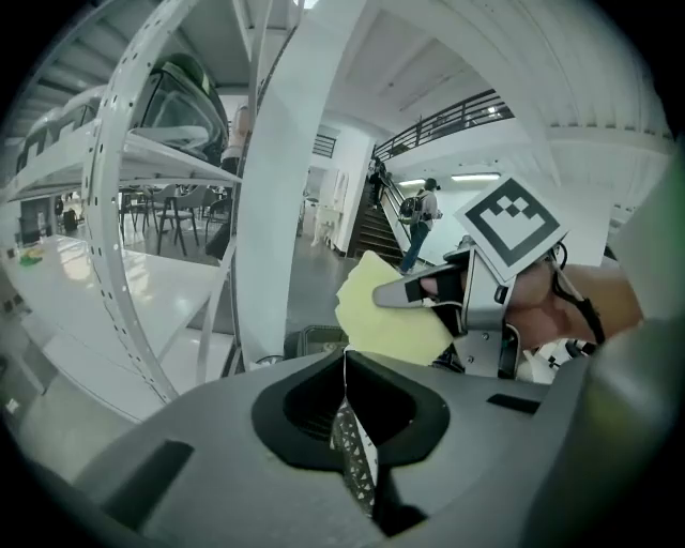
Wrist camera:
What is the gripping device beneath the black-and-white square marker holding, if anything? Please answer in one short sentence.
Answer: It is holding a thin, pale yellow item with an uneven edge.
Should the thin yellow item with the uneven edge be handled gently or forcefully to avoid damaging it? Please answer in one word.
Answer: Gently
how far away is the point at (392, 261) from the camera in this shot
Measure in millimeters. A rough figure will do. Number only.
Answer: 3198
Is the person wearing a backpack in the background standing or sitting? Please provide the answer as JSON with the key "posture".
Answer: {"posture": "standing"}
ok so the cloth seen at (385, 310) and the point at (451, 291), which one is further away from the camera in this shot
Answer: cloth seen at (385, 310)
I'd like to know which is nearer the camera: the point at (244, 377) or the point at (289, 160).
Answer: point at (244, 377)
